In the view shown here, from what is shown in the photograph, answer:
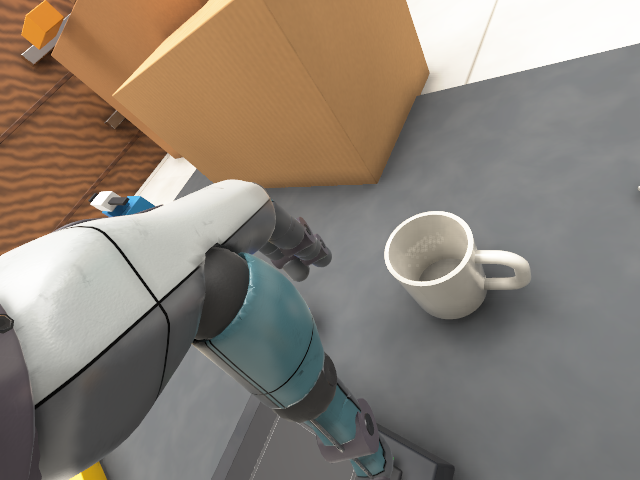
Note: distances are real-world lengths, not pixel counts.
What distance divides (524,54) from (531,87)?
10.1 cm

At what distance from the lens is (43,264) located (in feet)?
0.207

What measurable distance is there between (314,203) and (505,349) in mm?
360

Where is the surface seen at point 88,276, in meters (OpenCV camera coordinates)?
(-0.050, 0.008, 0.065)

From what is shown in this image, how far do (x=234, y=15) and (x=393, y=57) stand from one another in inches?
10.37

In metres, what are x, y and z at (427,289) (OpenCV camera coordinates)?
(0.089, 0.041, 0.250)

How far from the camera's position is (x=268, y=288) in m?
0.100

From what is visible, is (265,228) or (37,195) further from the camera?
(37,195)

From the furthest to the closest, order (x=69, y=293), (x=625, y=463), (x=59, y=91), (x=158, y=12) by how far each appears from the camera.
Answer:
(x=59, y=91) > (x=158, y=12) > (x=625, y=463) > (x=69, y=293)

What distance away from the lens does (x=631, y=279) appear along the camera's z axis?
0.249 meters

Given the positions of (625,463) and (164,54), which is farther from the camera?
(164,54)

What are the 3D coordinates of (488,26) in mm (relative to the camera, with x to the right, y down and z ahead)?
(311, -395, 561)

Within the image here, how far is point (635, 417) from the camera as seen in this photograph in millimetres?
208

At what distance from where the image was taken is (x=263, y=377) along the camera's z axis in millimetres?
102

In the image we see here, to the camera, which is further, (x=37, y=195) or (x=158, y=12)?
(x=37, y=195)

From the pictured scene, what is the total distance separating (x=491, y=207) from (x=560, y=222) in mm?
67

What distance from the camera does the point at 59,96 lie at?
1063mm

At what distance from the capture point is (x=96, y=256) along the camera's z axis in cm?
6.8

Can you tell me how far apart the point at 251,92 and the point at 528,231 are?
1.247 ft

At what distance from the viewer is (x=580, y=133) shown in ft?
1.117

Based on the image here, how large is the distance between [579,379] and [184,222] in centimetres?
30.1

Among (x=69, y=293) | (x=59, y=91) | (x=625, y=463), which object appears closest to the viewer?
(x=69, y=293)

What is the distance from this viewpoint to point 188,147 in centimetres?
65.3
